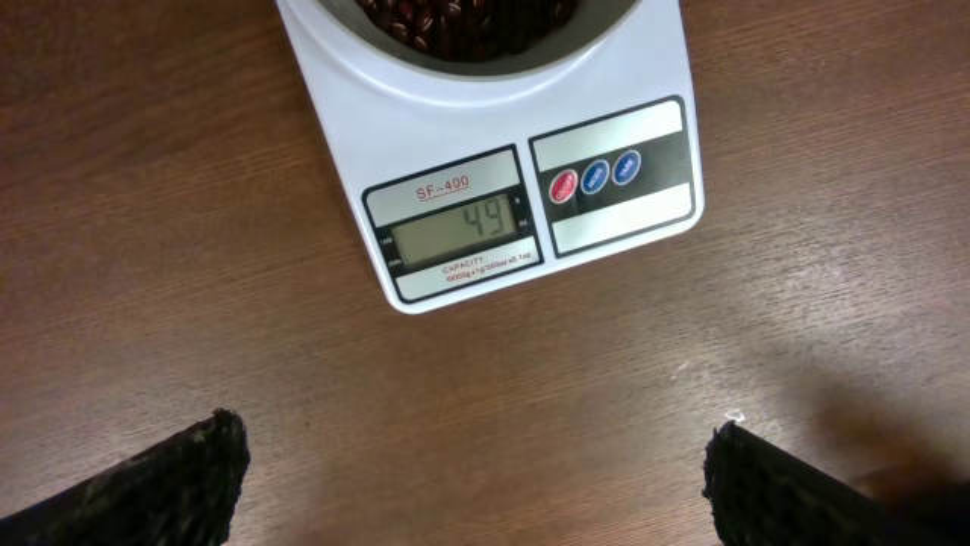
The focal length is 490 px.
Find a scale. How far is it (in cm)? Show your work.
Position in the image: (517, 161)
Opposite edges: (335, 161), (686, 53)
Size in pixels = sqrt((686 - 335)**2 + (161 - 53)**2) = 367 px
Actual size ~ 15.2 cm
Distance from the camera = focal length * actual size / size in pixels = 490 * 15.2 / 367 = 20.3 cm
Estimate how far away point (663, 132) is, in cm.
21.2
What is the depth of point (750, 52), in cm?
22.8
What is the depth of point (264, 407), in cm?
25.0
